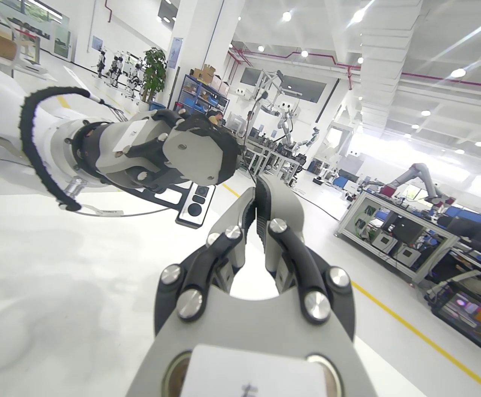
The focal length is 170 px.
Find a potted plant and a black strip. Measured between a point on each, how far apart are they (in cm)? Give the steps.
Potted plant: at (156, 62), depth ~ 452.0 cm
Black strip: at (338, 80), depth ~ 579.9 cm
Difference across the image ~ 557.0 cm
Depth difference = 579.9 - 452.0 = 127.9 cm
Straight-line distance = sqrt(difference across the image**2 + depth difference**2) = sqrt(557.0**2 + 127.9**2) = 571.5 cm
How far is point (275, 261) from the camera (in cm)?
8.8
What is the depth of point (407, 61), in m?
4.07
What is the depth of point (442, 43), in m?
3.38
